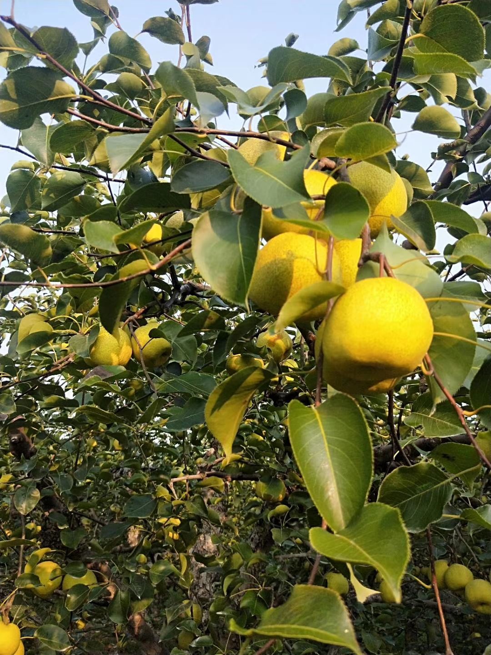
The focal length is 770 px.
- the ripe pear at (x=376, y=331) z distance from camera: 54.8 cm
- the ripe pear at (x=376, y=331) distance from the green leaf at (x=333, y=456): 9.4 cm
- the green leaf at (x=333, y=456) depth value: 54.6 cm
